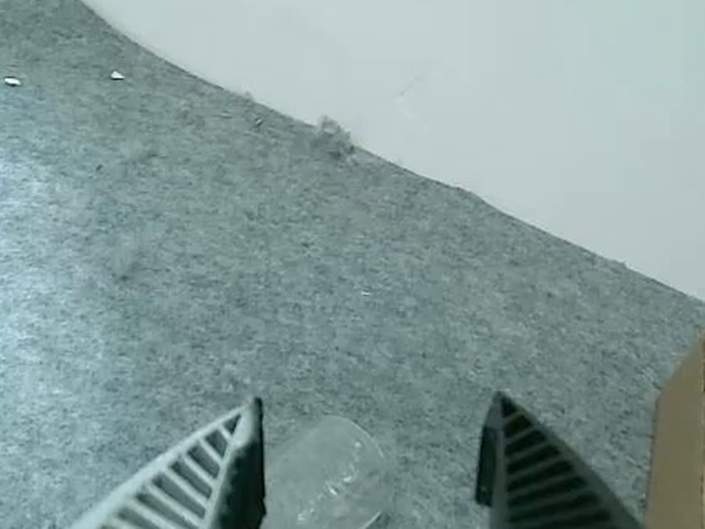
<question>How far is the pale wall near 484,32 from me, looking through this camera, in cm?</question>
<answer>47.6</answer>
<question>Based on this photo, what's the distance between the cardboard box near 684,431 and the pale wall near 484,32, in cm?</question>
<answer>26.9</answer>
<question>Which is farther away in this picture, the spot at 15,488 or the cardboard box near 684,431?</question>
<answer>cardboard box near 684,431</answer>
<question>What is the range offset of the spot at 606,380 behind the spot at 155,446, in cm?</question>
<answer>10.3</answer>
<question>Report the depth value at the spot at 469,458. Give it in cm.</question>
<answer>33.4</answer>
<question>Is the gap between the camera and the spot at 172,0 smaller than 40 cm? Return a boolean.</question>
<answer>False</answer>
